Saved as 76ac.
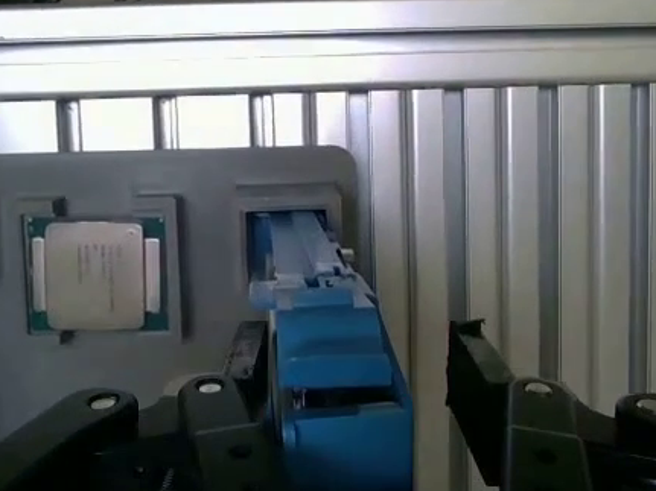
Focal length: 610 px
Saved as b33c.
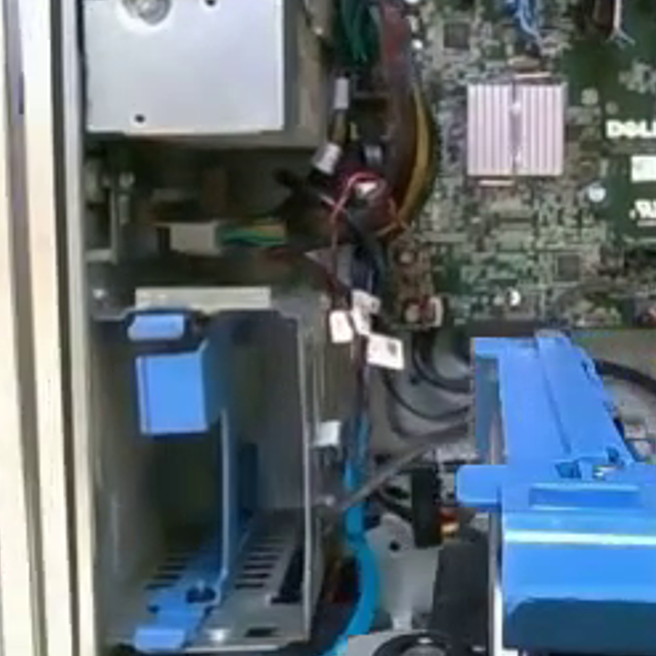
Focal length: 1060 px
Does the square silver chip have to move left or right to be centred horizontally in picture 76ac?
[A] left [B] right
B
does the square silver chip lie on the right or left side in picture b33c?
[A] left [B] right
B
